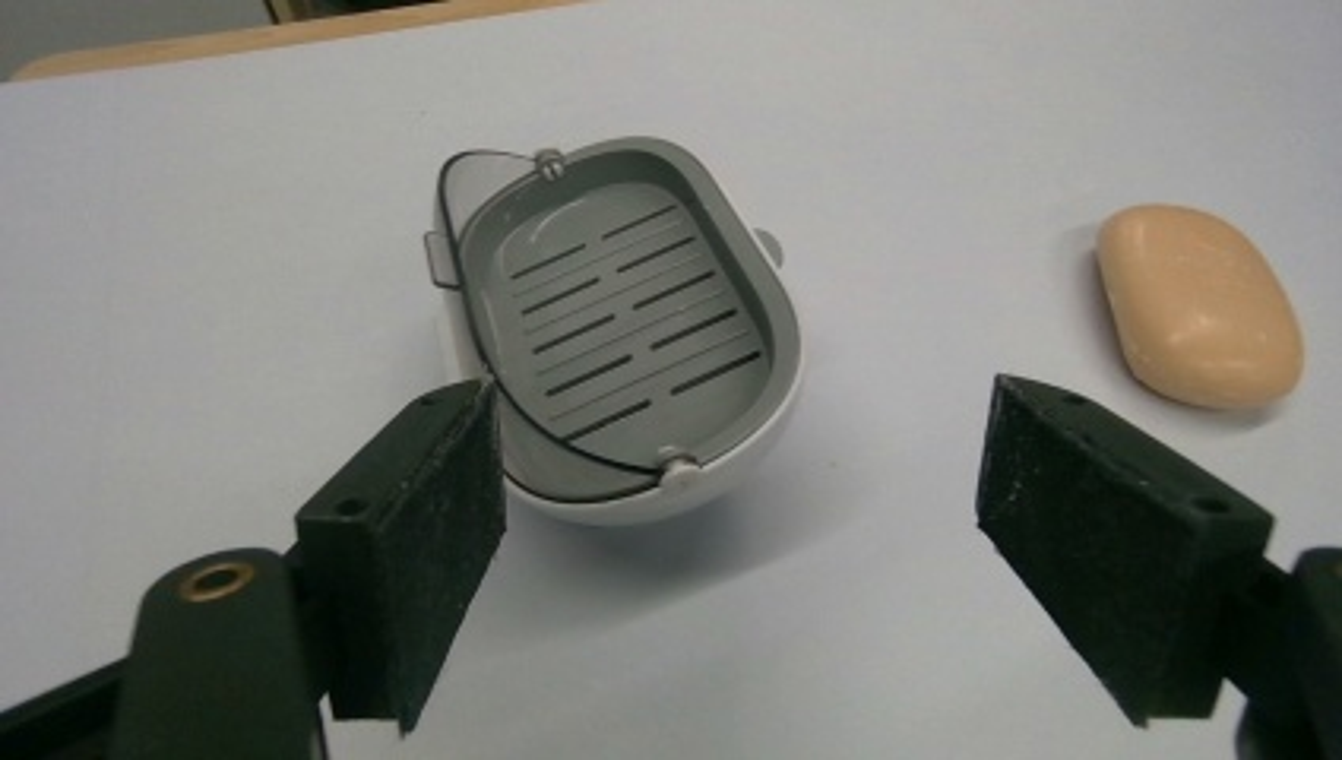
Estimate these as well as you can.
Q: Tell me the coordinates of the soap in the camera's frame of reference, where the axes are x right, y down, z forward, in m.
A: [0.174, -0.026, 0.224]
